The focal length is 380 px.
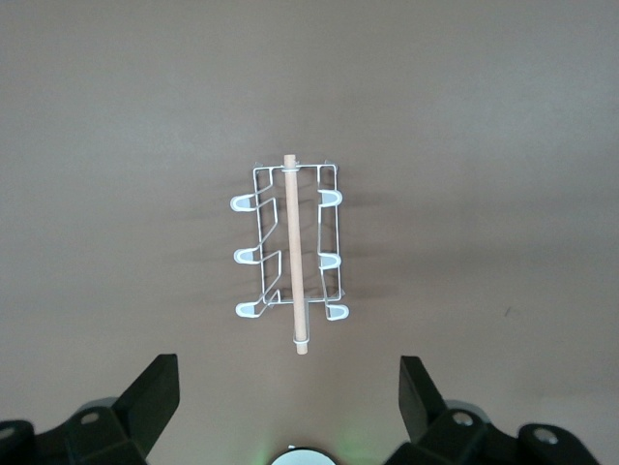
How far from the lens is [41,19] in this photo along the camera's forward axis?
56.5 cm

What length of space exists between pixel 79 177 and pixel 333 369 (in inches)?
21.36

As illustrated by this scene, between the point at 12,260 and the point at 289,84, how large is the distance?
0.555 meters

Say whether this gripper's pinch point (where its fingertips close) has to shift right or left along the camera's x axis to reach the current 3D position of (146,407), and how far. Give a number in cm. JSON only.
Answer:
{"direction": "left", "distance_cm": 4.5}

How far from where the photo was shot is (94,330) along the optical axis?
2.168 feet

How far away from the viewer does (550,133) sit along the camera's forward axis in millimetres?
603

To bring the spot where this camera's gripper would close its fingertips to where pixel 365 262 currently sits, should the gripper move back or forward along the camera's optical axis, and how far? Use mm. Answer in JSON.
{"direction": "forward", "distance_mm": 477}

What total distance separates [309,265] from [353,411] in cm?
29.2

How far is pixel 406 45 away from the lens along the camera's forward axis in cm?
57.6

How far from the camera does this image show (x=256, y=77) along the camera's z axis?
0.584 m

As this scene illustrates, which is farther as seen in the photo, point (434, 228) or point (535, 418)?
point (535, 418)

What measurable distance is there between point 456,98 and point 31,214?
0.723 metres

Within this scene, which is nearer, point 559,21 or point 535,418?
point 559,21

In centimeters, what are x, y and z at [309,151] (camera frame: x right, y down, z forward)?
(-0.4, -13.7, 60.6)

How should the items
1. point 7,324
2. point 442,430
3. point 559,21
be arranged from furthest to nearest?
point 7,324
point 559,21
point 442,430

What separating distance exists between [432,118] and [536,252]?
29.2cm

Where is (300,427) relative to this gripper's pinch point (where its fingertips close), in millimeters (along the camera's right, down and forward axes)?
(-13, 296, 537)

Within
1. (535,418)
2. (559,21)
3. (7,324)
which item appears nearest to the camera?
(559,21)

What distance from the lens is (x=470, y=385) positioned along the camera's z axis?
68.7 centimetres

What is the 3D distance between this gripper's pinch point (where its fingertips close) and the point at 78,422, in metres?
0.081

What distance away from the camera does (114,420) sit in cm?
11.3

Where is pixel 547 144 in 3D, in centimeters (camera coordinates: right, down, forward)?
(38.4, -15.0, 60.7)

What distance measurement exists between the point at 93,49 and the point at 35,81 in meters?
0.106

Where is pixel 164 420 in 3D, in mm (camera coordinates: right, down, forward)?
(-55, 68, 138)

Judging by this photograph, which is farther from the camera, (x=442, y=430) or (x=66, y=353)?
(x=66, y=353)

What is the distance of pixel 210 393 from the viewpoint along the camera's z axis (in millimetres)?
686

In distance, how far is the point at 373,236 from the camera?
633 millimetres
